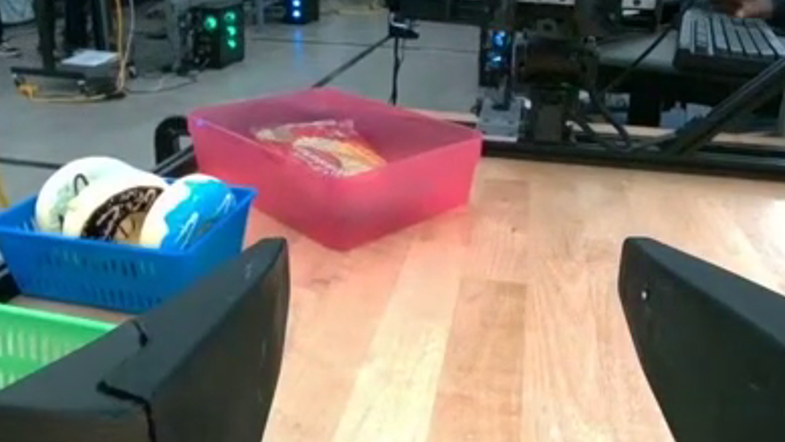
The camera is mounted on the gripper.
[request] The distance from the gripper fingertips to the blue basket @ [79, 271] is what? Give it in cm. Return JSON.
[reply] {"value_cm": 37.7}
